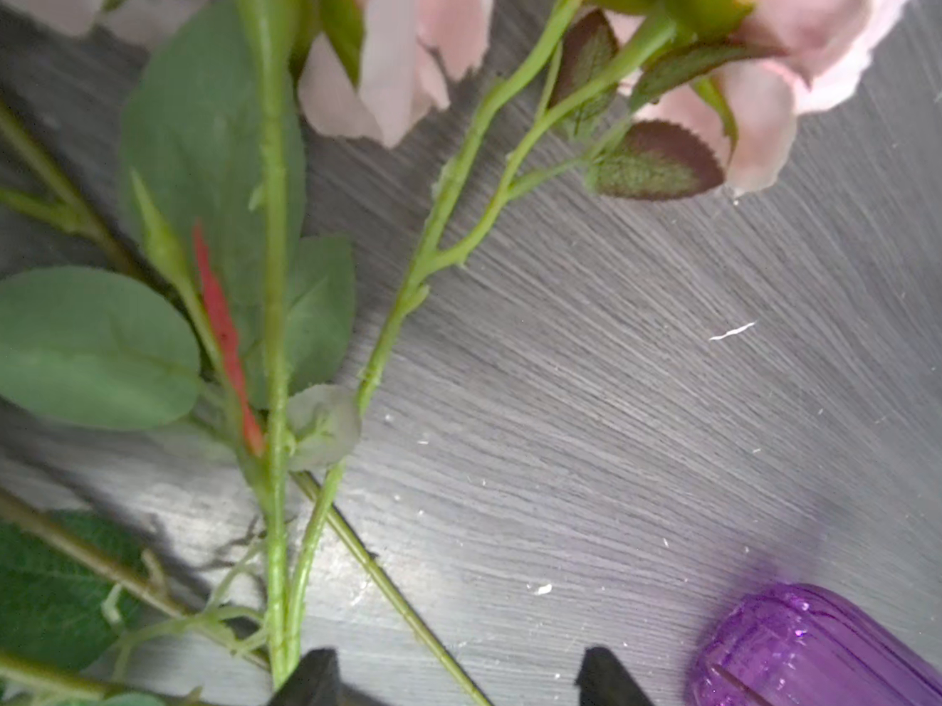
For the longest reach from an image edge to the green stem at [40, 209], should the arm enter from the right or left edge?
right
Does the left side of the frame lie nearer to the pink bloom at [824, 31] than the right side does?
no
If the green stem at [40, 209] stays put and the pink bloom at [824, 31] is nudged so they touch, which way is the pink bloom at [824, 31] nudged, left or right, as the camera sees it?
left
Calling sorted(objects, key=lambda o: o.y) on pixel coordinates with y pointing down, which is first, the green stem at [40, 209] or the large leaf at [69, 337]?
the green stem
